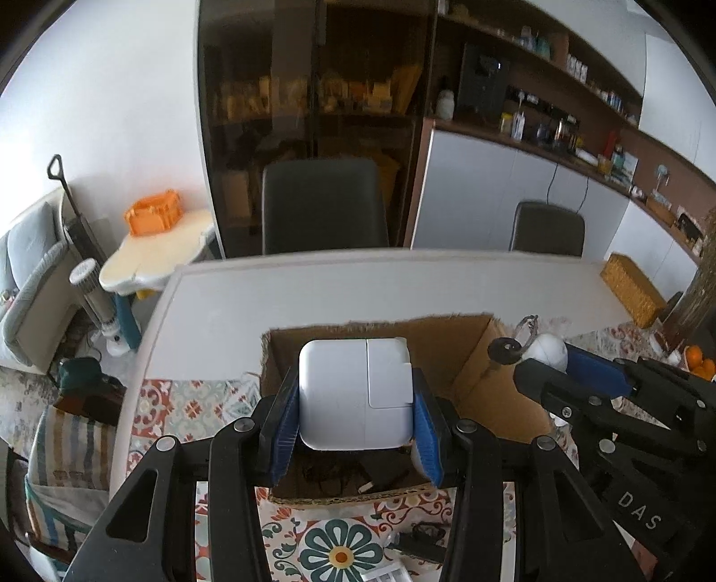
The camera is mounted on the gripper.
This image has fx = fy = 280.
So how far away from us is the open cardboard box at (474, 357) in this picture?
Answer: Approximately 310 millimetres
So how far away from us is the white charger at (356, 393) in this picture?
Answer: Approximately 95 millimetres
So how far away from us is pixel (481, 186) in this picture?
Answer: Approximately 967 millimetres
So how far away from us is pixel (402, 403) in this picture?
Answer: Approximately 94 millimetres
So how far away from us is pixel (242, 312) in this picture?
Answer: Approximately 456 millimetres
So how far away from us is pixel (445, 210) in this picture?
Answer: Approximately 1040 millimetres
